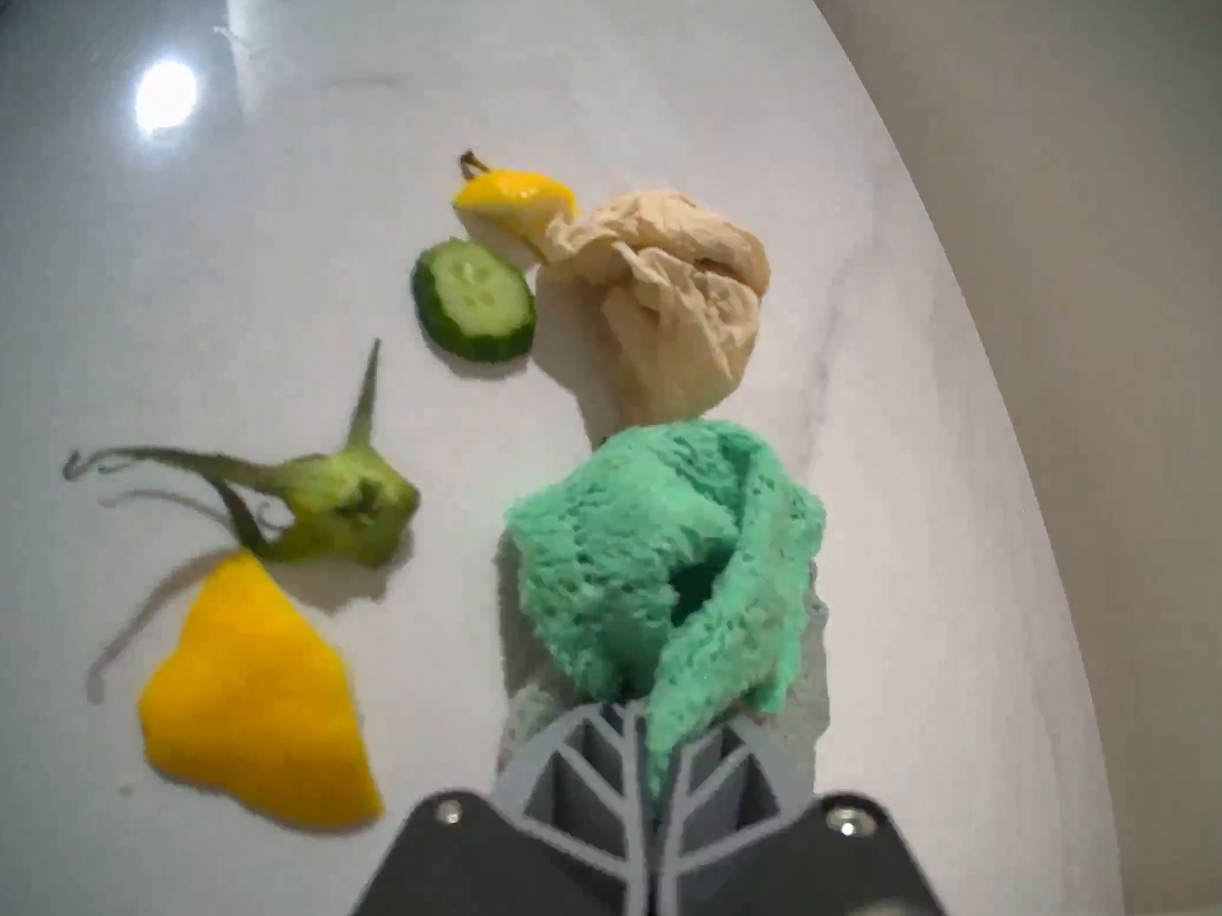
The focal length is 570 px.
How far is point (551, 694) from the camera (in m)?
0.107
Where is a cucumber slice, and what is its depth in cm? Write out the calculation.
Location: (474, 299)
Edge pixels: (414, 301), (535, 301)
Size in the image = 535 - 414 = 121 px
True size: about 2.6 cm
Depth = focal length * true size / size in the image = 570 * 2.6 / 121 = 12.2 cm
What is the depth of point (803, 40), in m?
0.475
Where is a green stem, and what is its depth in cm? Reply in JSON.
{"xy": [341, 507], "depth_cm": 8.1}
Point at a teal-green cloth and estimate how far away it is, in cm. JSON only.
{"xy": [647, 559], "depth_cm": 10.0}
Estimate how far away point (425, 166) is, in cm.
12.0
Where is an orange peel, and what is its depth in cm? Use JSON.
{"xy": [258, 696], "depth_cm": 6.9}
